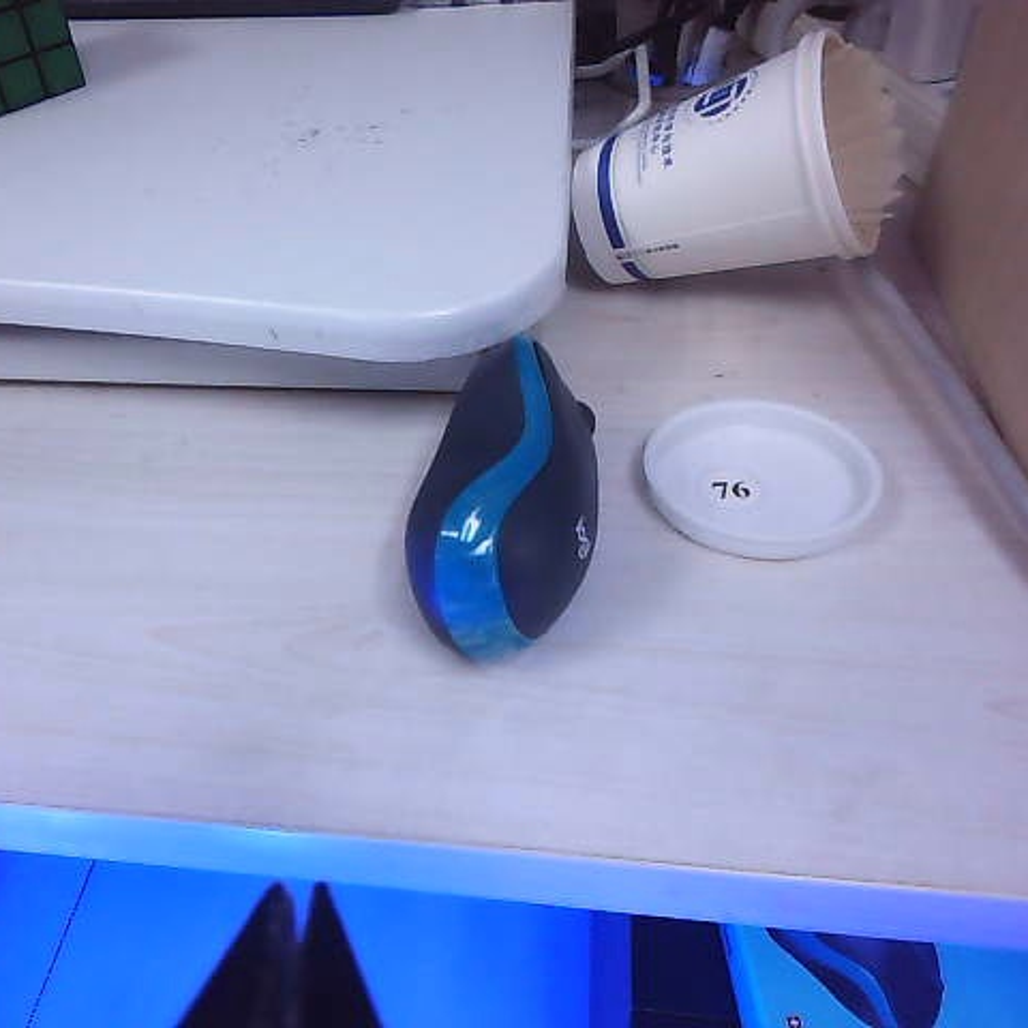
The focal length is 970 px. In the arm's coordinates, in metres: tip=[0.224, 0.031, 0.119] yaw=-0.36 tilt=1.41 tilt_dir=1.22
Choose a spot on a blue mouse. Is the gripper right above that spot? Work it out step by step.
Blue mouse: pixel (510, 508)
Spot straight below the gripper: below the picture
Offset right in the picture ≈ 0.029 m
Offset up in the picture ≈ 0.131 m
Picture right, in the arm's axes = (cos(yaw), sin(yaw)) = (cos(-0.36), sin(-0.36)) = (0.936, -0.352)
Picture up, in the arm's axes = (-sin(yaw), cos(yaw)) = (0.352, 0.936)
Move = offset right × picture right + offset up × picture up = 0.029 × (0.936, -0.352) + 0.131 × (0.352, 0.936) = (0.073, 0.112) m
New position = tip + move = (0.224, 0.031) + (0.073, 0.112) = (0.297, 0.143) m
Distance to move = √(0.073² + 0.112²) = 0.134 m
Lined up (within 0.02 m)? 0.134 ≥ 0.02, so no
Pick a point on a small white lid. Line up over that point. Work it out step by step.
Small white lid: pixel (763, 478)
Spot straight below the gripper: below the picture
Offset right in the picture ≈ 0.112 m
Offset up in the picture ≈ 0.192 m
Picture right, in the arm's axes = (cos(yaw), sin(yaw)) = (cos(-0.36), sin(-0.36)) = (0.936, -0.352)
Picture up, in the arm's axes = (-sin(yaw), cos(yaw)) = (0.352, 0.936)
Move = offset right × picture right + offset up × picture up = 0.112 × (0.936, -0.352) + 0.192 × (0.352, 0.936) = (0.172, 0.140) m
New position = tip + move = (0.224, 0.031) + (0.172, 0.140) = (0.396, 0.171) m
Distance to move = √(0.172² + 0.140²) = 0.222 m
Lined up before the move (within 0.02 m)? 0.222 ≥ 0.02, so no
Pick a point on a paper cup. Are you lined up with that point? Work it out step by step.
Paper cup: pixel (729, 153)
Spot straight below the gripper: below the picture
Offset right in the picture ≈ 0.112 m
Offset up in the picture ≈ 0.278 m
Picture right, in the arm's axes = (cos(yaw), sin(yaw)) = (cos(-0.36), sin(-0.36)) = (0.936, -0.352)
Picture up, in the arm's axes = (-sin(yaw), cos(yaw)) = (0.352, 0.936)
Move = offset right × picture right + offset up × picture up = 0.112 × (0.936, -0.352) + 0.278 × (0.352, 0.936) = (0.203, 0.221) m
New position = tip + move = (0.224, 0.031) + (0.203, 0.221) = (0.427, 0.252) m
Distance to move = √(0.203² + 0.221²) = 0.300 m
Lined up (within 0.02 m)? 0.300 ≥ 0.02, so no
